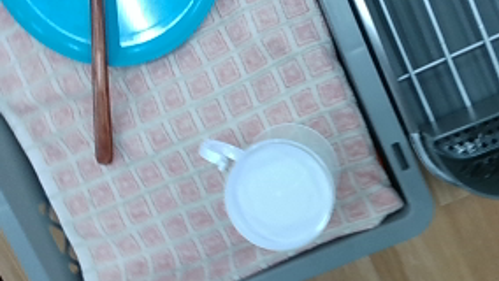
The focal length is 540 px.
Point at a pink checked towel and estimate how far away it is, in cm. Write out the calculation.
Pixel: (151, 234)
Edges: (40, 176), (335, 57)
Span in pixels = sqrt((335 - 40)^2 + (176 - 57)^2) = 318 px
Real span: about 24.8 cm
Depth = focal length * real span / span in pixels = 540 * 24.8 / 318 = 42.1 cm
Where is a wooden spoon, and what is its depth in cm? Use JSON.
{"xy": [102, 109], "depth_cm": 38.7}
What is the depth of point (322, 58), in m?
0.373
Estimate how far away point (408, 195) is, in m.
0.371
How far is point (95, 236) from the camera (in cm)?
42.2
